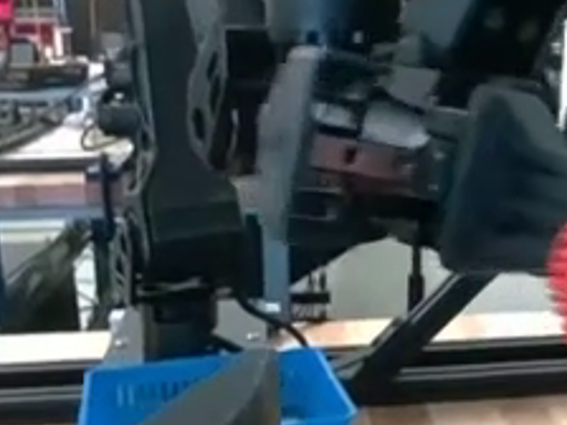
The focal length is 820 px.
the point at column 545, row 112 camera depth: 25.8cm.
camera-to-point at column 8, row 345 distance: 73.6cm.
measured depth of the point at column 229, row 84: 36.8cm.
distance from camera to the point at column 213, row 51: 38.1cm.
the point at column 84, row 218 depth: 163.9cm.
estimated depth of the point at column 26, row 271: 169.4cm.
